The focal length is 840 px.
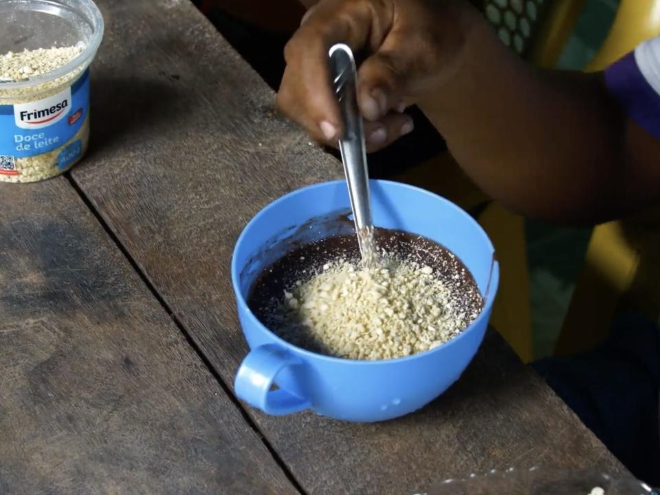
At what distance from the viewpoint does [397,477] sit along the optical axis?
1.83 ft

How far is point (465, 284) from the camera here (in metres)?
0.62

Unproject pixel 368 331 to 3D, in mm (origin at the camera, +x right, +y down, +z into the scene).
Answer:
(26, 57, 572)

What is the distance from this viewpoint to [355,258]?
0.66 metres

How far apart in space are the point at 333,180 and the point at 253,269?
0.15 m

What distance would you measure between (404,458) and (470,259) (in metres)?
0.15

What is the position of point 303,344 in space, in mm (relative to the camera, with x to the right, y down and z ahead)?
(-18, 66, 574)

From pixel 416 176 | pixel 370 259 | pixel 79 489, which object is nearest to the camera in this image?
pixel 79 489

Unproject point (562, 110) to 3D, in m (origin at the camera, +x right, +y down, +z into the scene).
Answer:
(0.24, -0.14, 0.88)

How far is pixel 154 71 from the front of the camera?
2.86ft

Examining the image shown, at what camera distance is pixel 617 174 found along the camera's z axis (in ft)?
2.95

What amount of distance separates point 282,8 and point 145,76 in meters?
0.60

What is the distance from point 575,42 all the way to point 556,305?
66 centimetres

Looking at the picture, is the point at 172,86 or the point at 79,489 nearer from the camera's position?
the point at 79,489

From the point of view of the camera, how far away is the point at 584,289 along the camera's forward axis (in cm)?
105

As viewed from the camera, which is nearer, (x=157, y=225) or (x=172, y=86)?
(x=157, y=225)

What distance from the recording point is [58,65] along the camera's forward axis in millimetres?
747

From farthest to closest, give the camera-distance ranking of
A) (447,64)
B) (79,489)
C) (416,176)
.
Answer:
(416,176), (447,64), (79,489)

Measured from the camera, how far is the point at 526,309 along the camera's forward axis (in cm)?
122

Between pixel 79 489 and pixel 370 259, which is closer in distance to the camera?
pixel 79 489

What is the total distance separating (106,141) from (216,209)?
143 millimetres

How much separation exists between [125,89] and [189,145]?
113 millimetres

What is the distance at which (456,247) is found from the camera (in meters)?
0.63
